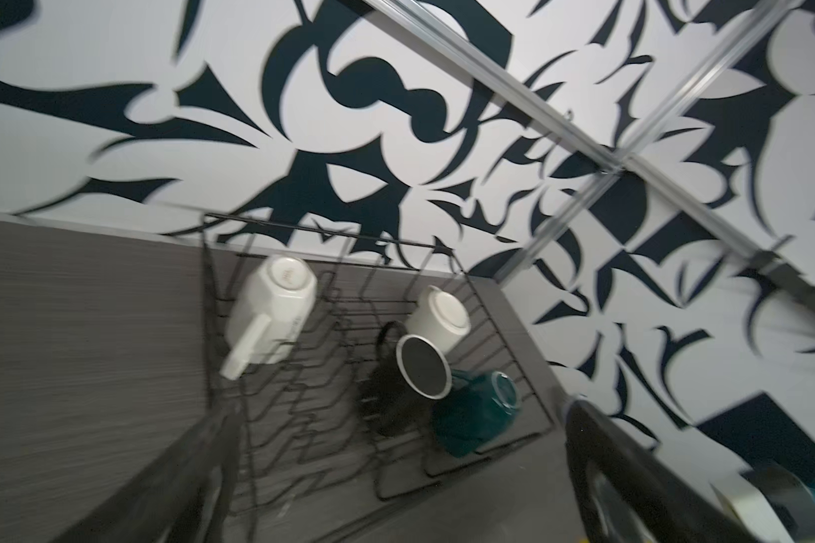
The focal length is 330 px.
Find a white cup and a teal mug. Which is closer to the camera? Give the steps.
White cup: at (439, 319), depth ~ 52.7 cm
Teal mug: at (479, 409), depth ~ 43.3 cm
Compare the depths: 43.3 < 52.7
Closer: teal mug
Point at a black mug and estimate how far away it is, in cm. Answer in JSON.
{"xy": [409, 382], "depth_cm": 38.1}
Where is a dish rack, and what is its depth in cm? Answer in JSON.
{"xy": [326, 477], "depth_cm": 38.2}
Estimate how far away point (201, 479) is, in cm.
8.4
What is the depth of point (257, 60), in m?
0.408
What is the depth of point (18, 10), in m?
0.307
